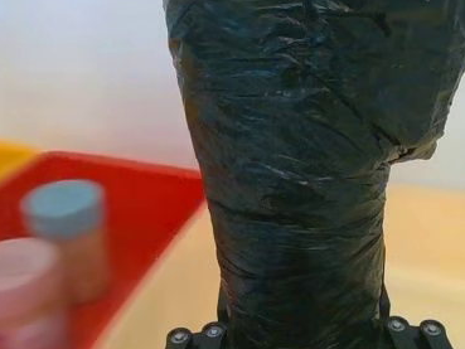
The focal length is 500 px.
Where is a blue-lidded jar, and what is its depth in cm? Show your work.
Position in the image: (64, 211)
Endpoints: (61, 180), (72, 301)
Apparent size = √((72 - 61)² + (301 - 180)²) = 121 px
Actual size ≈ 8.9 cm
Distance = focal length · actual size / apparent size = 500 · 8.9 / 121 = 36.8 cm
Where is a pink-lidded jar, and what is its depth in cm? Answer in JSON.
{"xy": [8, 282], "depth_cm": 27.0}
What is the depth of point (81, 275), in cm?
35.9
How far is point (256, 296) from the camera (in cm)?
13.1
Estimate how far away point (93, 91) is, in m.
0.480
